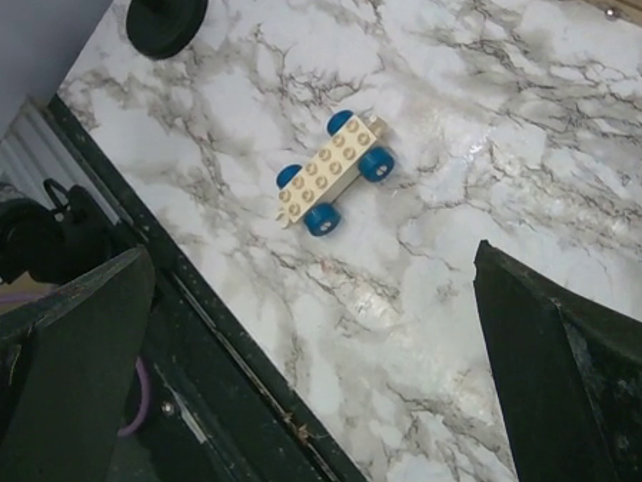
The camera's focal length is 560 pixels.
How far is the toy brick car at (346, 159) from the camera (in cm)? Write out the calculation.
Actual size ≈ 11.6 cm
Edges: (285, 226), (382, 121)
Apparent size = sqrt((382 - 285)^2 + (226 - 121)^2) = 143 px
Distance from the camera = focal length * actual size / apparent size = 560 * 11.6 / 143 = 45.4 cm
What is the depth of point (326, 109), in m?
0.496
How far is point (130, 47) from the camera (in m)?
0.663
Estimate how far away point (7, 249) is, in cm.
48.3
